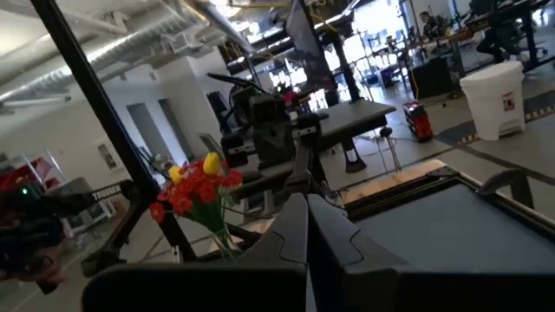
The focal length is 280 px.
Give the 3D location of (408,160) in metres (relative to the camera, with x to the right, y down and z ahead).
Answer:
(1.299, 0.037, 2.822)

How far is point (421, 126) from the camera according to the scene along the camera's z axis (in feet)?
10.08

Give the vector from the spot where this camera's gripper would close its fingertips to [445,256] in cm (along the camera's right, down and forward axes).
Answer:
(28.5, 16.0, 38.9)

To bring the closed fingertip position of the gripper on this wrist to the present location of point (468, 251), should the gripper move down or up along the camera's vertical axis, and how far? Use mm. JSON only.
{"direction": "down", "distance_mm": 147}

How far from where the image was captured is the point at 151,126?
539.7 cm

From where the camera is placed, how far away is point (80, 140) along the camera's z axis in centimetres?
474.8

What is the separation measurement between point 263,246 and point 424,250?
1.852 ft

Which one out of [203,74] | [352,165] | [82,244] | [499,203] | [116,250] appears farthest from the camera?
[203,74]

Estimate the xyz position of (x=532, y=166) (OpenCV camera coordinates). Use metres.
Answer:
(1.789, 0.069, 1.968)

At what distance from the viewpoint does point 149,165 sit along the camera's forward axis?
0.73m

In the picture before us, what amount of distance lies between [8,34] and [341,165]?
4467 millimetres

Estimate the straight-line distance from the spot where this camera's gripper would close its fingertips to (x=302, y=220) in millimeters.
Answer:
29

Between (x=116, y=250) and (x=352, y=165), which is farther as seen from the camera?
(x=352, y=165)

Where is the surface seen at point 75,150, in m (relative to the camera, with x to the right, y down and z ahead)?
(-3.465, -0.114, 4.740)

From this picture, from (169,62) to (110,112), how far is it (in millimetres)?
5257

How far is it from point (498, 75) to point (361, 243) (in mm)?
3000

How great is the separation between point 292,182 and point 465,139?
9.024 ft

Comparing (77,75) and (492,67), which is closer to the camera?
(77,75)

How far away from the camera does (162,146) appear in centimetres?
546.3

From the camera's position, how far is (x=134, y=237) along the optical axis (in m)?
3.90

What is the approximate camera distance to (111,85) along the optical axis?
5.07m

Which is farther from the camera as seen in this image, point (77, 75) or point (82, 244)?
point (82, 244)

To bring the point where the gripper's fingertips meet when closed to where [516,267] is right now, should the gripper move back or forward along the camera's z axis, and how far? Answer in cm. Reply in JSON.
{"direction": "forward", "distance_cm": 31.9}

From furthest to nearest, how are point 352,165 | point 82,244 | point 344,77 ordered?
1. point 82,244
2. point 352,165
3. point 344,77

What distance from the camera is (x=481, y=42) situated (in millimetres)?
3873

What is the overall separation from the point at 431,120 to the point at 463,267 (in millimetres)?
3549

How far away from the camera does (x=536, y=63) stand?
3.59 m
